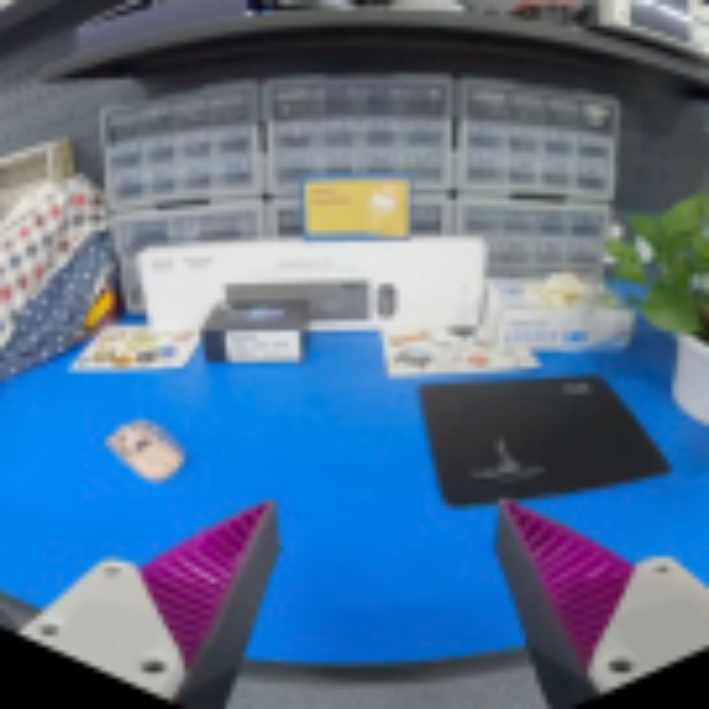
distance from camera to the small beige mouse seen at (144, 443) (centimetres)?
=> 45.7
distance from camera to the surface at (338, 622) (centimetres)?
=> 29.4
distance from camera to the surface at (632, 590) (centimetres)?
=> 8.2
